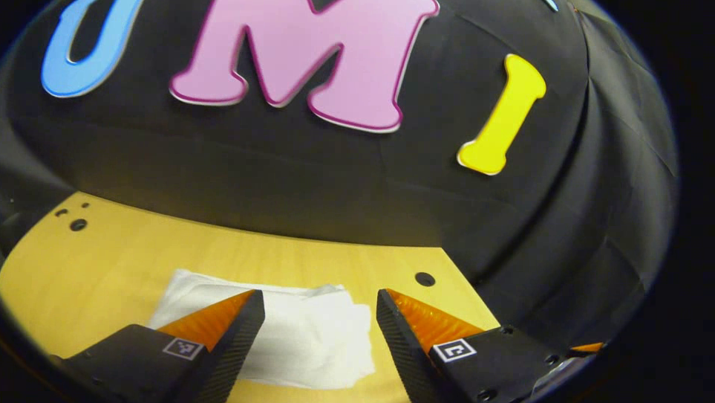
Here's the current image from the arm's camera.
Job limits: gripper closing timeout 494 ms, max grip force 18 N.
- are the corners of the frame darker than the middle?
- Yes, the corners are dark, with a rounded vignette around the view.
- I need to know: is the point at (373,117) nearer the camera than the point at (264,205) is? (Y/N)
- Y
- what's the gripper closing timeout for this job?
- The gripper closing timeout is 494 ms.
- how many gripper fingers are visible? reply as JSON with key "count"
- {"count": 2}
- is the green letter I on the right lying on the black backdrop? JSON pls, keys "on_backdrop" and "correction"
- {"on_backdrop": true, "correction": "the letter I is yellow, not green"}
